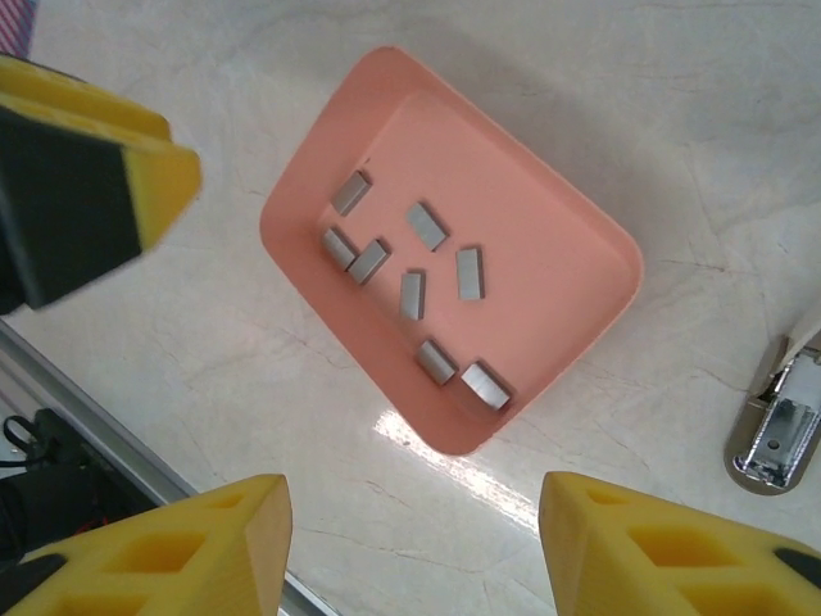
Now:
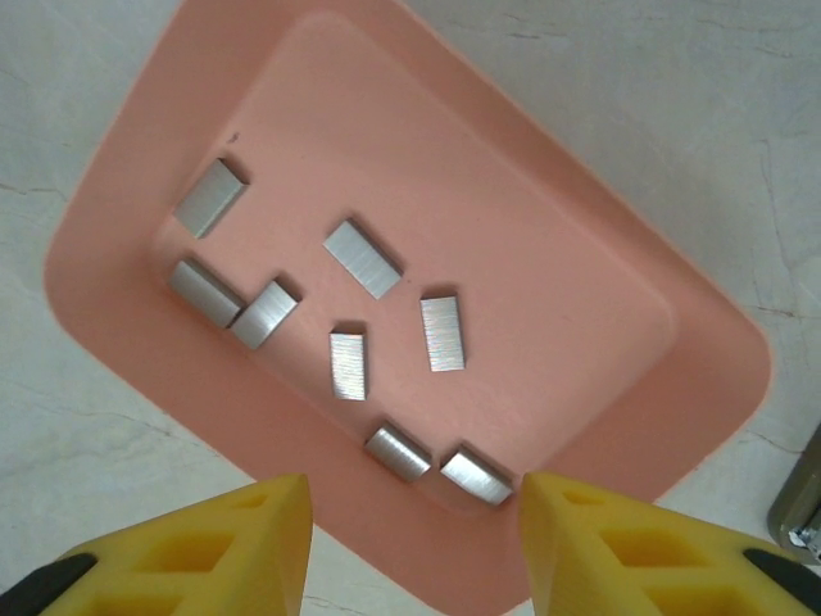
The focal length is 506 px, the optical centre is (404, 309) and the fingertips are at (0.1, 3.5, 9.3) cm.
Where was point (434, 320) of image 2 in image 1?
[463, 265]
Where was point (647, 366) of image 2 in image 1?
[609, 305]
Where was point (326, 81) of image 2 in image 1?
[419, 127]
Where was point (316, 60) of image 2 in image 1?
[414, 116]
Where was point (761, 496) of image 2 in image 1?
[715, 428]
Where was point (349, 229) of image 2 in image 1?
[420, 209]
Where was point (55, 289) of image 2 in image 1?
[264, 230]
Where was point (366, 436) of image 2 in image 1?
[416, 347]
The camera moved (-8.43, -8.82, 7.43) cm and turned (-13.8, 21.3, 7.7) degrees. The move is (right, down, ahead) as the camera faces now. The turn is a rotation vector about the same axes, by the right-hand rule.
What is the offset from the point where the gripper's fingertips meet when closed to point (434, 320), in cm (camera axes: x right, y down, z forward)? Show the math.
In image 1: (463, 265)
Lens distortion: small
Corrected for the turn = (463, 265) rotated by (13.8, -21.3, -7.7) degrees = (253, 138)
Parallax in y = 138 − 320 = -182 px
Pixels from centre = 138 − 309 = -171 px
Depth = (focal length × move down − pixels from centre × move ahead) ÷ parallax = (506 × (-8.82) − (-171) × 7.43) ÷ (-182) = (-4462.92 − (-1270.53)) ÷ (-182) = -3192.39 ÷ (-182) = 17.5 cm
Right of the camera = (x − centre x) × depth ÷ focal length = (434 − 404) × 17.5 ÷ 506 = 1.0 cm
Down from the camera = (y − centre y) × depth ÷ focal length = (320 − 309) × 17.5 ÷ 506 = 0.4 cm
From the fingertips = (right, down, depth) − fingertips = (1.0, 0.4, 17.5) − (0.1, 3.5, 9.3) = (0.9, -3.1, 8.2) cm
Would the fingertips close on that exact spot? no
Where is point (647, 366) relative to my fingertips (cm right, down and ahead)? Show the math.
In image 1: (609, 305)
Lens distortion: small
Corrected for the turn = (609, 305) rotated by (13.8, -21.3, -7.7) degrees = (403, 170)
Parallax in x = 403 − 647 = -244 px
Pixels from centre = 403 − 404 = -1 px
Depth = (focal length × move right − pixels from centre × move ahead) ÷ parallax = (506 × (-8.43) − (-1) × 7.43) ÷ (-244) = (-4265.58 − (-7.43)) ÷ (-244) = -4258.15 ÷ (-244) = 17.5 cm
Right of the camera = (x − centre x) × depth ÷ focal length = (647 − 404) × 17.5 ÷ 506 = 8.4 cm
Down from the camera = (y − centre y) × depth ÷ focal length = (366 − 309) × 17.5 ÷ 506 = 2.0 cm
From the fingertips = (right, down, depth) − fingertips = (8.4, 2.0, 17.5) − (0.1, 3.5, 9.3) = (8.3, -1.5, 8.2) cm
Would the fingertips close on that exact spot? no
